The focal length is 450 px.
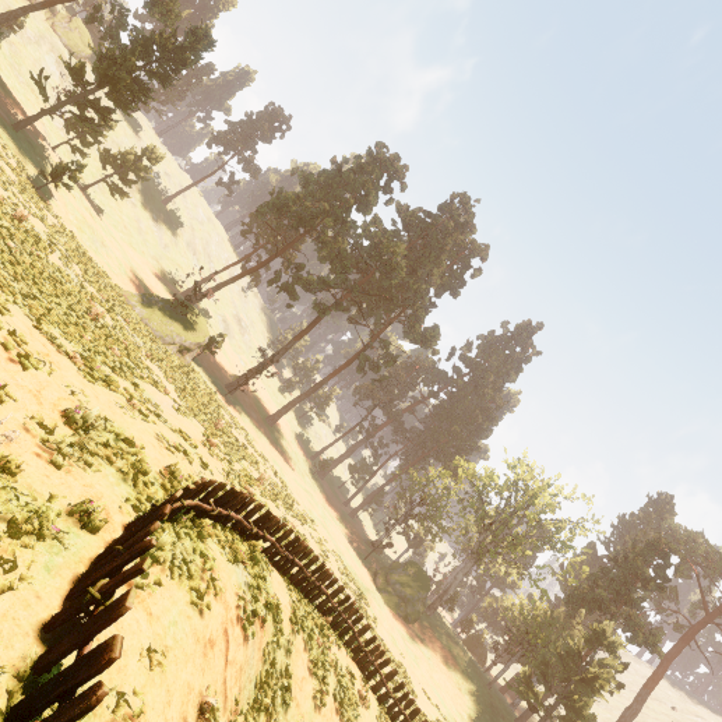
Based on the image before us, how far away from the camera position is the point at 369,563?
52.7 meters

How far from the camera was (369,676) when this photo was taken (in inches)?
734

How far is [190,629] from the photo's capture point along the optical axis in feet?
25.8

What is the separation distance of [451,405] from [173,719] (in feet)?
207

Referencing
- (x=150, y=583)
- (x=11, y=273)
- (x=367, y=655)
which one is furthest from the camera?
(x=367, y=655)

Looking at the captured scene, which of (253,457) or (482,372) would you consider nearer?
(253,457)

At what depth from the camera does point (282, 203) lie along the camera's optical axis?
143 ft

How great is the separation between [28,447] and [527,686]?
45.3 m

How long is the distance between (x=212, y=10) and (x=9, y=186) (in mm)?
68180

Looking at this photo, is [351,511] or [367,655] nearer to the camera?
[367,655]

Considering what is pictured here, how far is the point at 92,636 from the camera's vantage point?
16.2 feet

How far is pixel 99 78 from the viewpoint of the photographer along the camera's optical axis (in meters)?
33.4

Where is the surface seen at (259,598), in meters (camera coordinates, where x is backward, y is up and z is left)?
(-11.44, -6.07, 2.59)

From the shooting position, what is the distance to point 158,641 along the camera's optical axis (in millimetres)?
6921

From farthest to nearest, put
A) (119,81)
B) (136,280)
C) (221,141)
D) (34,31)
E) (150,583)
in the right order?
(221,141) → (34,31) → (136,280) → (119,81) → (150,583)

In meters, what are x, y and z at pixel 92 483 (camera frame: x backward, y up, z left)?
(-8.20, -2.23, 4.85)

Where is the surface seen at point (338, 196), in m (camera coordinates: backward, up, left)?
(-46.13, 16.93, 2.23)

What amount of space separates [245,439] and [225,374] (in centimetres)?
1870

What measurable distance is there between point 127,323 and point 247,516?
20.4m

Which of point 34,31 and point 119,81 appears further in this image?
point 34,31

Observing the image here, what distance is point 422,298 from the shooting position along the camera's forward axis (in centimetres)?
5569

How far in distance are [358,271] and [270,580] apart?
43395mm

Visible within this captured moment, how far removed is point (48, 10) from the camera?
2288 inches
